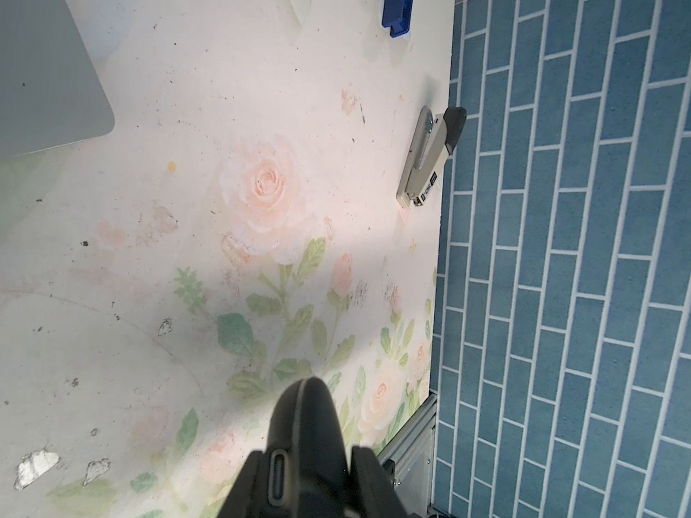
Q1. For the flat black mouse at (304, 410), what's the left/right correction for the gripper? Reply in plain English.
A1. Laterally, the flat black mouse at (304, 410) lies away from the gripper tips by 2 mm to the left.

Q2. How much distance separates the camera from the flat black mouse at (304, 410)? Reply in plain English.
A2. From the lens, the flat black mouse at (304, 410) is about 90 mm away.

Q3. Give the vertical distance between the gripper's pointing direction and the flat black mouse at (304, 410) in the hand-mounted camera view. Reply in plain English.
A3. According to the wrist camera, the flat black mouse at (304, 410) sits relative to the claw's center line at 15 mm up.

